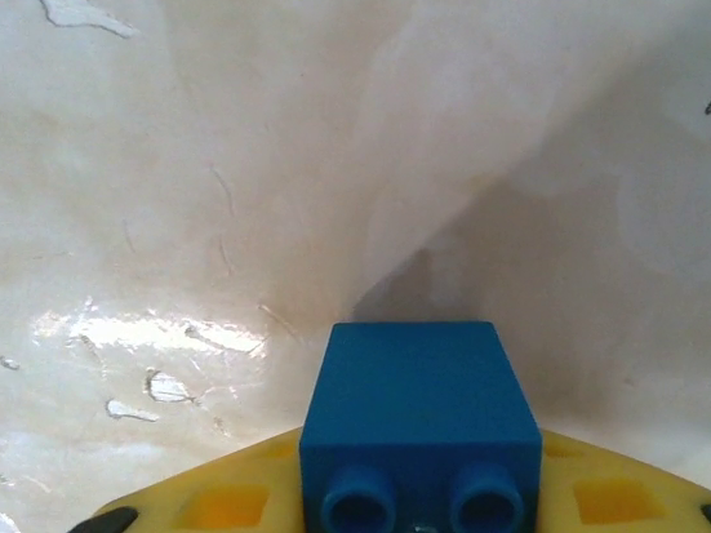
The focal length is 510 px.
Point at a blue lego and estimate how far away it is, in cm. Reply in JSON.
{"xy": [422, 436], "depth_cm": 6.6}
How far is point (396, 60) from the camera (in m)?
0.087
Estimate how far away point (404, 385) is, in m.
0.078
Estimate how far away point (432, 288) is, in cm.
9.9
